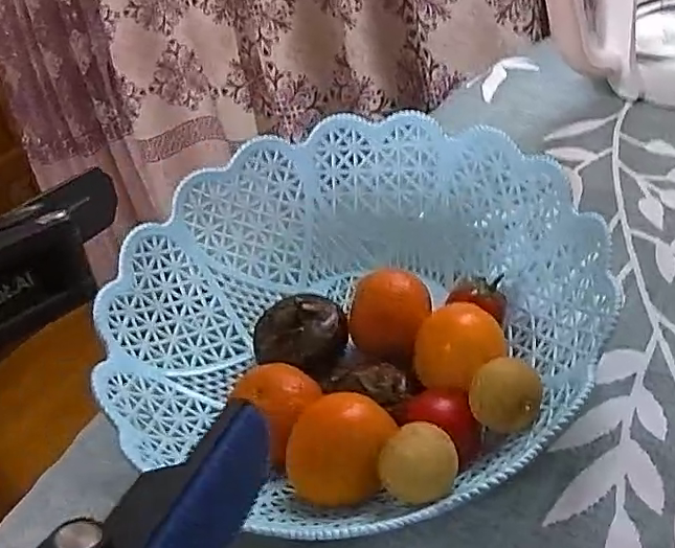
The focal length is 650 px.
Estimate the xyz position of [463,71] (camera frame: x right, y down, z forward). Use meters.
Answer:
(0.141, -0.235, 0.713)

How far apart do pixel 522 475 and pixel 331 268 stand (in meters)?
0.149

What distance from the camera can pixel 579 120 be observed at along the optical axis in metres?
0.399

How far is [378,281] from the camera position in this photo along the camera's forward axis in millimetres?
268

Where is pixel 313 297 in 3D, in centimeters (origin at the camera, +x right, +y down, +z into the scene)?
(-1.1, 1.0, 28.3)

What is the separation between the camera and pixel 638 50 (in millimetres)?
391

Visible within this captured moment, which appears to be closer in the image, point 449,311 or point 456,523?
point 456,523

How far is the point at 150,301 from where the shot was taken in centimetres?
29.2

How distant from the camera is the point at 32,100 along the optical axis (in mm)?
1367

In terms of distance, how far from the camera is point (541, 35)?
64.8 centimetres

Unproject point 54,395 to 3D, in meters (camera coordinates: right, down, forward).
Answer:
(-0.745, 0.316, 1.541)

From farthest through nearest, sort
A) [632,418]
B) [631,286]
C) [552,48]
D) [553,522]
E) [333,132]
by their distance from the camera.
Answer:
[552,48]
[333,132]
[631,286]
[632,418]
[553,522]

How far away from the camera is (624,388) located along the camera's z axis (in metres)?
0.239

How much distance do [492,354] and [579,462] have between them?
5.3 cm

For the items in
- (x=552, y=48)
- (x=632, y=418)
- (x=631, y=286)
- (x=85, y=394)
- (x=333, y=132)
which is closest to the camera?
(x=632, y=418)

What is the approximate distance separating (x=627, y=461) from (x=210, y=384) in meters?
0.180

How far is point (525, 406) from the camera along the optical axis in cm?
21.2

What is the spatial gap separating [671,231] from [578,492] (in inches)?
6.07

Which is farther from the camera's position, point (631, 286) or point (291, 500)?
point (631, 286)

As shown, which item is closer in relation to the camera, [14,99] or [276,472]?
[276,472]

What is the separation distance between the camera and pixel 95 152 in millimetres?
1420

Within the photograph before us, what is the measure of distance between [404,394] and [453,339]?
30 millimetres

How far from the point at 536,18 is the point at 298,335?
52.0 cm
